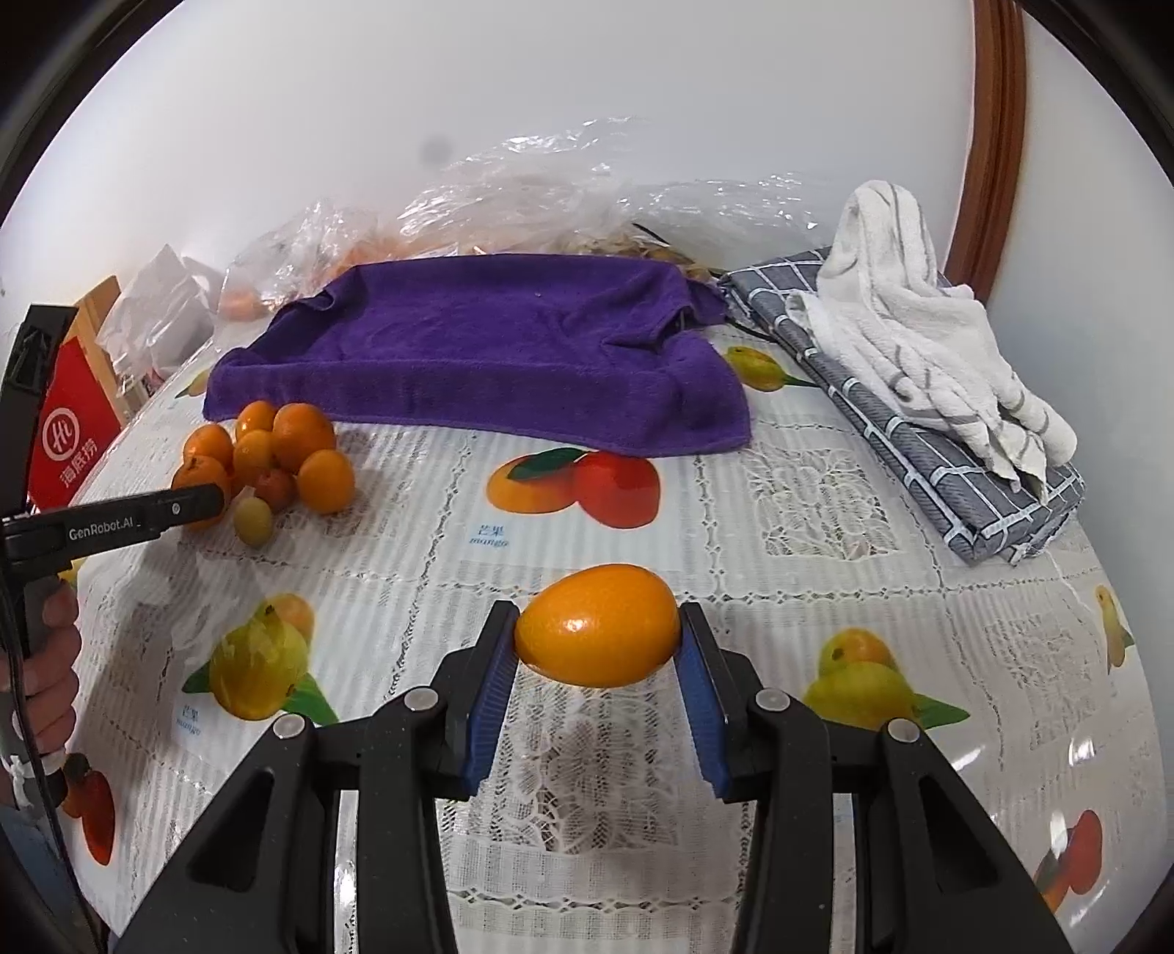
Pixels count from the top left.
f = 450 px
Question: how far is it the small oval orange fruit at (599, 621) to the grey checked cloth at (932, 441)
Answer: 9.7 inches

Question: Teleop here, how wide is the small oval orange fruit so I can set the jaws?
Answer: 1.6 inches

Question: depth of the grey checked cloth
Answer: 8.6 inches

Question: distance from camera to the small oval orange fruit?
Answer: 3.9 inches

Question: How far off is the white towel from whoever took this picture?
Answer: 9.0 inches

